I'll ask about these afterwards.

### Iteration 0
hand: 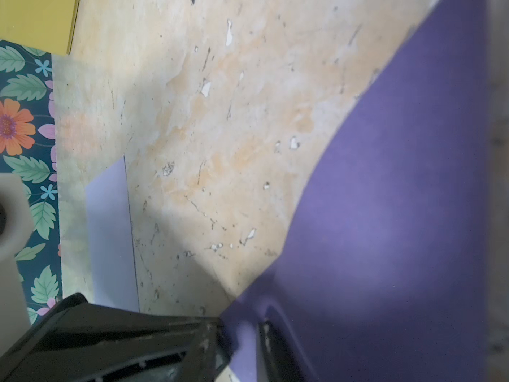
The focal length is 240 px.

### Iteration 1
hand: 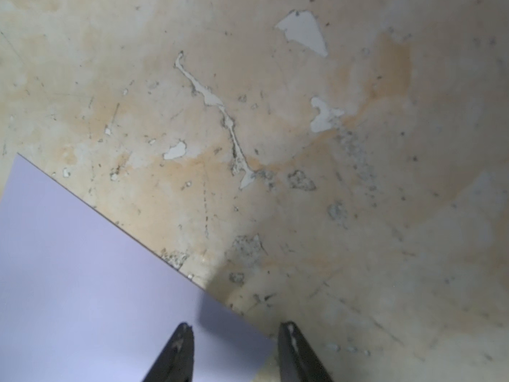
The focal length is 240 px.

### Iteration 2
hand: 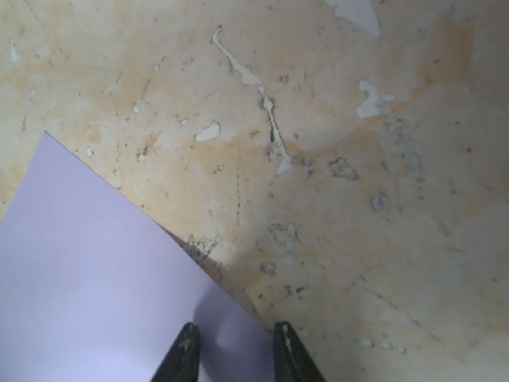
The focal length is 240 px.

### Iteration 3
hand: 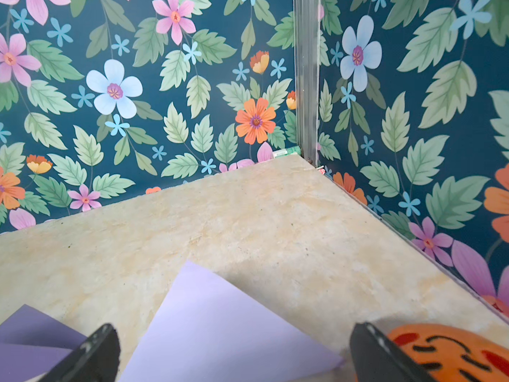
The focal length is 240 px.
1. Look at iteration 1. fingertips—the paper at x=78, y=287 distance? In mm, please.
It's 78mm.
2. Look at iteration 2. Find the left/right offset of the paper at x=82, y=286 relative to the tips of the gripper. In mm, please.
Around 71mm left.
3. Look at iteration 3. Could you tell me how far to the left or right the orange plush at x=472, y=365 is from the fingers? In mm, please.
122mm right, roughly.
